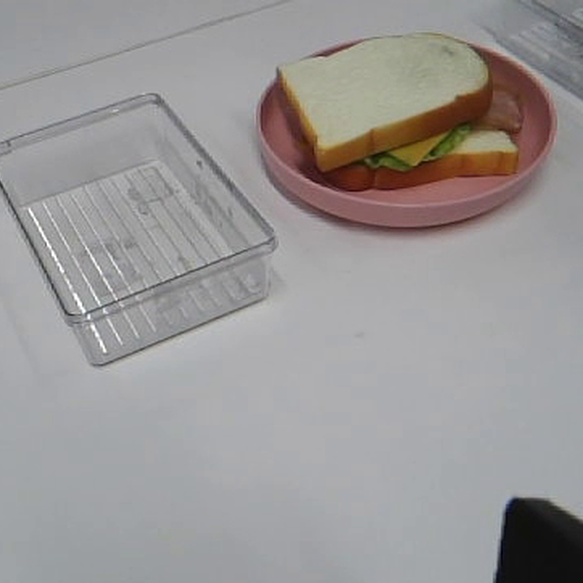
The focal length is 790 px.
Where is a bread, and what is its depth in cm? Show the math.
Position in the image: (371, 97)
Edge pixels: (300, 119), (482, 58)
Apparent size = √((482 - 300)² + (119 - 58)²) = 192 px
True size ≈ 13.2 cm
Depth = focal length · true size / apparent size = 790 · 13.2 / 192 = 54.3 cm
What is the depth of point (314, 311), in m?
0.491
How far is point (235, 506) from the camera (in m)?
0.405
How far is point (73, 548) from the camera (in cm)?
39.6
